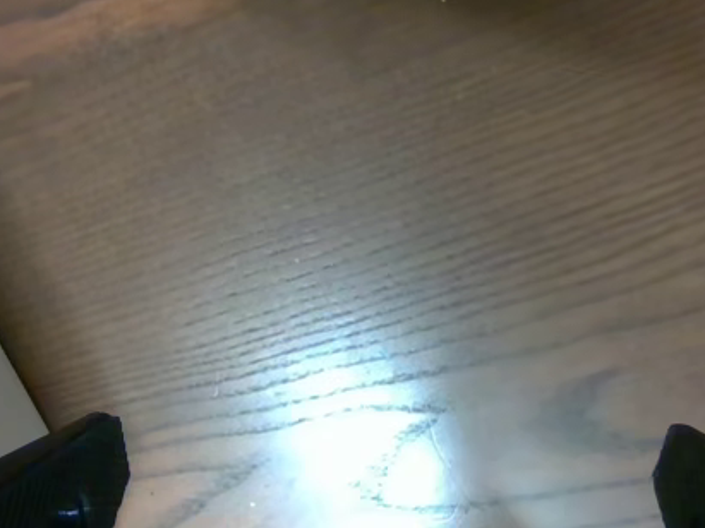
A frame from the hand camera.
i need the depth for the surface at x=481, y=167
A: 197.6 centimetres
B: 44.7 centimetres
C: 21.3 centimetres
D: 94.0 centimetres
C
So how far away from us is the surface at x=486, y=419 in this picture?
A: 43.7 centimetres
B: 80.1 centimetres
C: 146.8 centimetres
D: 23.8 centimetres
D
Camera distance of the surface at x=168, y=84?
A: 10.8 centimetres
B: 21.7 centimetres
B
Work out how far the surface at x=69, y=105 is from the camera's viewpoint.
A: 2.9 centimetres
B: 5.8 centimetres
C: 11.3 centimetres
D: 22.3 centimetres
D
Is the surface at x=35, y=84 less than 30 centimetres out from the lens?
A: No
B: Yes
B
